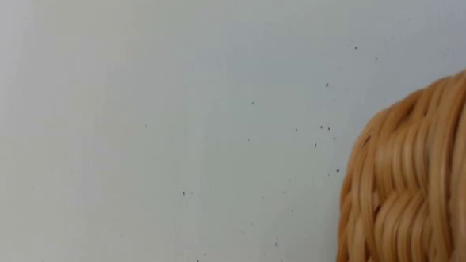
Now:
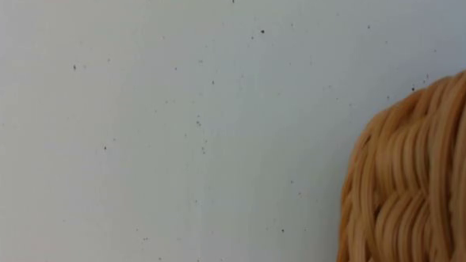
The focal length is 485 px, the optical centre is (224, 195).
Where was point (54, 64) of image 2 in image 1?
[170, 189]
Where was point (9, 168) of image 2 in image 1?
out of view
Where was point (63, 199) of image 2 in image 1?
out of view
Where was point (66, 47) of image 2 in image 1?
[182, 176]
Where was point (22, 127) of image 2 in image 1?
[138, 238]
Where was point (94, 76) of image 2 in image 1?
[200, 201]
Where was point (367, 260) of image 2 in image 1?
moved
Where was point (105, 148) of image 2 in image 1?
[199, 261]
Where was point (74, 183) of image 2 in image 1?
out of view
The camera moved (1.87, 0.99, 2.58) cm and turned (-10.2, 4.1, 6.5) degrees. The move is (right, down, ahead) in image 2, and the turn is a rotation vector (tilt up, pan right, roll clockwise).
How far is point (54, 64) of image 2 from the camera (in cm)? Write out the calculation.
In image 1: (170, 189)
Lens distortion: small
With the camera's turn undone = (170, 189) rotated by (10.2, -4.1, -6.5) degrees = (128, 110)
Disparity in x = 128 − 54 = 74 px
Pixels from centre = 128 − 224 = -96 px
Depth = (focal length × move right − pixels from centre × move ahead) ÷ disparity = (485 × 1.87 − (-96) × 2.58) ÷ 74 = (906.95 − (-247.68)) ÷ 74 = 1154.63 ÷ 74 = 15.6 cm
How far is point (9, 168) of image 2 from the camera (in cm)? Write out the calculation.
In image 1: out of view, so can't triangulate
Depth by eye ≈ 15.5 cm
